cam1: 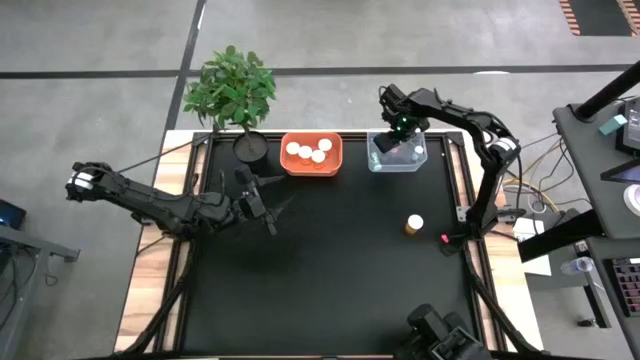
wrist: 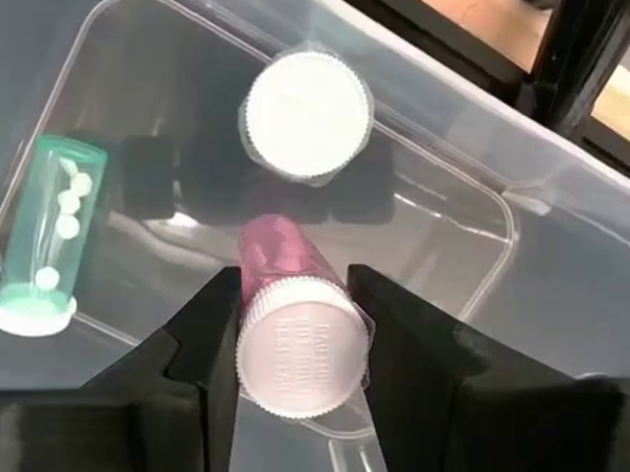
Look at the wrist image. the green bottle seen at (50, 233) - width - 1 inch
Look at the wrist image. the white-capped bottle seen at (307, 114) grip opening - 1 inch
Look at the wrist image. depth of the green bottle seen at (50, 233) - 6 inches
